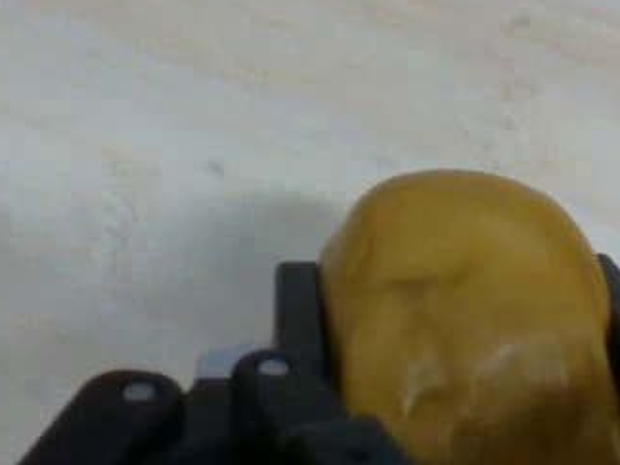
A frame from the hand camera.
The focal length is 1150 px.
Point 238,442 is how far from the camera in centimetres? 14 cm
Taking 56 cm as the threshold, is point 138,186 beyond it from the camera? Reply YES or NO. NO
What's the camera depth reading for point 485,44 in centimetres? 26 cm
